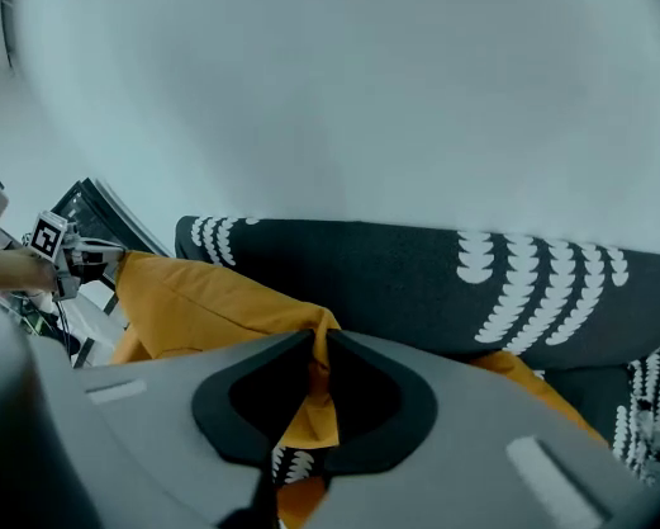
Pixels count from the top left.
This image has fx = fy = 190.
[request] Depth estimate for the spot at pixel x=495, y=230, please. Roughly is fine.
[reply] 21 centimetres.
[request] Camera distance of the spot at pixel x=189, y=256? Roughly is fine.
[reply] 51 centimetres.
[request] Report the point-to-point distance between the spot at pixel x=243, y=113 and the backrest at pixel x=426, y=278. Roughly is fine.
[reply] 33 centimetres.
